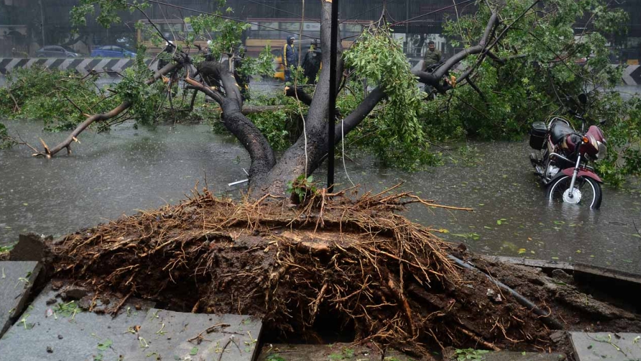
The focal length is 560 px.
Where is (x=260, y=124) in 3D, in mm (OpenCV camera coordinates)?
(-960, -904, 8953)

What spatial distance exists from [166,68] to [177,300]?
757cm

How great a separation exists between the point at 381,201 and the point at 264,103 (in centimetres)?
677

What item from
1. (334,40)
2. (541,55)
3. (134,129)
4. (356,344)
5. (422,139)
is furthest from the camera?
(134,129)

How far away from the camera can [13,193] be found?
6.90m

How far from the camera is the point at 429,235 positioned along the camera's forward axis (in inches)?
154

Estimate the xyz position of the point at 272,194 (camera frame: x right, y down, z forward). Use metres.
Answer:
(-0.36, 0.11, 4.17)

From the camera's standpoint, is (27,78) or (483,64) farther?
(27,78)

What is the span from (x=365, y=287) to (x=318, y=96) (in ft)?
13.7

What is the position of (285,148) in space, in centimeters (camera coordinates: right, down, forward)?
(-56, -51, 890)

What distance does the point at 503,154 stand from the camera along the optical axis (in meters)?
9.44

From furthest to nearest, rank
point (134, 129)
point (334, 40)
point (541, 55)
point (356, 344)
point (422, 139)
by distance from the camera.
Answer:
1. point (134, 129)
2. point (541, 55)
3. point (422, 139)
4. point (334, 40)
5. point (356, 344)

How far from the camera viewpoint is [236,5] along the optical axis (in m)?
15.3

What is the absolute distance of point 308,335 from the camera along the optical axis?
362 cm

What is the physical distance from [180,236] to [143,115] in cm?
674

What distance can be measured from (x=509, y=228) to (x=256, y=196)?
271 cm

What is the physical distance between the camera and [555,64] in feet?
33.1

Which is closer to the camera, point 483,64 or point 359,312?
point 359,312

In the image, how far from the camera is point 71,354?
3145mm

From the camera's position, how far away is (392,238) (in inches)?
145

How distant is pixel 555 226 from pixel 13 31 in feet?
66.0

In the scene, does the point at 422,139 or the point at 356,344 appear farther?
the point at 422,139

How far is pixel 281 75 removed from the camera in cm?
1778
